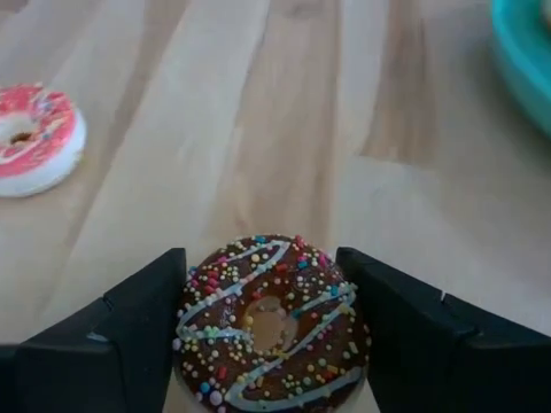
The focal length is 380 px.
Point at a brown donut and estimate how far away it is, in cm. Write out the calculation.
Position in the image: (272, 343)
Opposite edges: (178, 324), (363, 324)
Span in pixels = 363 - 178 = 185 px
Actual span ≈ 4.2 cm
Depth = focal length · actual span / span in pixels = 380 · 4.2 / 185 = 8.6 cm
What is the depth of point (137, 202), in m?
0.140
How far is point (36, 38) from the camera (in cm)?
19.4
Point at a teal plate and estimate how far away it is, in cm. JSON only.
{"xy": [550, 68], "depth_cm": 17.6}
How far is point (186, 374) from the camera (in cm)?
8.0
